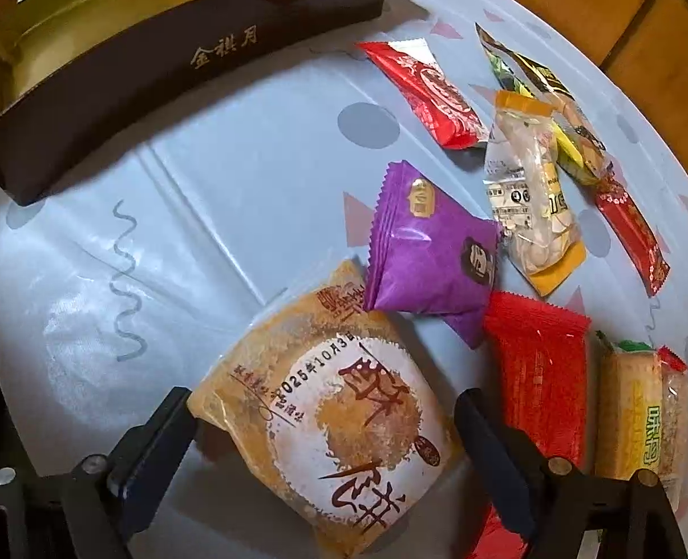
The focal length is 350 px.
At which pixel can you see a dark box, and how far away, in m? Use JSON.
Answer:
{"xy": [191, 61], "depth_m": 0.137}

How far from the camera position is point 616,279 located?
15.7 centimetres

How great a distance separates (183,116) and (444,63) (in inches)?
6.26

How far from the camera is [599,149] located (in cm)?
14.8

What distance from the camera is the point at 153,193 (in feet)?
0.430

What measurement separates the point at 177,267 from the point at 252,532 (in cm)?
10.2

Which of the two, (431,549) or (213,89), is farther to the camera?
(213,89)

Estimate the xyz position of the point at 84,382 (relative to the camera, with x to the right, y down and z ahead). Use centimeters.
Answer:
(-9.9, 3.9, 10.3)

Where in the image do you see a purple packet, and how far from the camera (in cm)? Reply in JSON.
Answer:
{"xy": [428, 249], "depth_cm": 10.4}

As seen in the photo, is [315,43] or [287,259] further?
[315,43]

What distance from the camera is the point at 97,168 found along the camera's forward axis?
0.432 feet

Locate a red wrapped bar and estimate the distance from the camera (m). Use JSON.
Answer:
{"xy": [425, 89], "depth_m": 0.150}

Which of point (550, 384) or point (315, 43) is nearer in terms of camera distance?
point (550, 384)

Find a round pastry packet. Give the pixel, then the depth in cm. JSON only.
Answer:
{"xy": [328, 443], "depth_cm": 8.8}

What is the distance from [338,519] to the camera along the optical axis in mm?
80

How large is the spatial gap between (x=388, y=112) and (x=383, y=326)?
4.50 inches

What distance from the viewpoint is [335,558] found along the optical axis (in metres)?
0.077

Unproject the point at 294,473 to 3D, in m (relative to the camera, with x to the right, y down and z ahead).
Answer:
(-0.013, 0.052, 0.083)

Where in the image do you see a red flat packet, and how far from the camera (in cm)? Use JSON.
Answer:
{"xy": [545, 386], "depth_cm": 11.6}

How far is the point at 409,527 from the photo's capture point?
10.4cm

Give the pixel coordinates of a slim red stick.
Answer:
[634,232]

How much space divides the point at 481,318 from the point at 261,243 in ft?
0.285

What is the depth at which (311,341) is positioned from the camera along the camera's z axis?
100 mm
